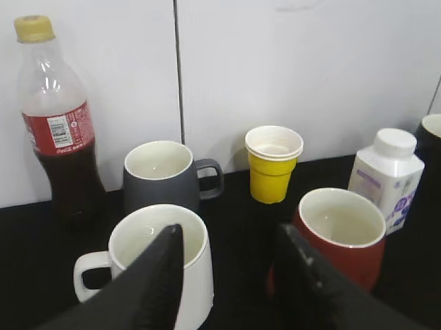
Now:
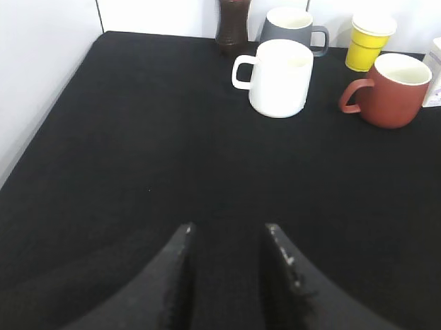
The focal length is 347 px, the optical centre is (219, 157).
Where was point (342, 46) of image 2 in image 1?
[242, 168]
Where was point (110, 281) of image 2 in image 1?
out of view
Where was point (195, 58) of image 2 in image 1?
[22, 248]
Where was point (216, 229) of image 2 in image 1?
out of view
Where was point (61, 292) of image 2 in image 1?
out of view
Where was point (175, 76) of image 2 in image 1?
out of view
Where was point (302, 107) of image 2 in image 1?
[212, 305]
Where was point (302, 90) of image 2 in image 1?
[204, 288]
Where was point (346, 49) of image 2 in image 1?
[247, 173]
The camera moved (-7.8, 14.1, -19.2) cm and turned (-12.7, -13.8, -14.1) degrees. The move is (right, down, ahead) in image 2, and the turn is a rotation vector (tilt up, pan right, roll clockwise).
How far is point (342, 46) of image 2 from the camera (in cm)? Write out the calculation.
Same point in image 1: (242, 168)
Lens distortion: small
With the camera's turn undone = (242, 168) rotated by (12.7, 13.8, 14.1) degrees = (336, 106)
Parallax in y = 106 - 46 = 60 px
Pixels from centre = 106 - 157 = -51 px
Depth = (focal length × move down - pixels from centre × move ahead) / parallax = (347 × 14.1 - (-51) × (-19.2)) / 60 = (4892.7 - 979.2) / 60 = 3913.5 / 60 = 65.2 cm
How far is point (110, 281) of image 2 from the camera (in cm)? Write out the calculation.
Same point in image 1: out of view, so can't triangulate
Depth by eye ≈ 32.8 cm
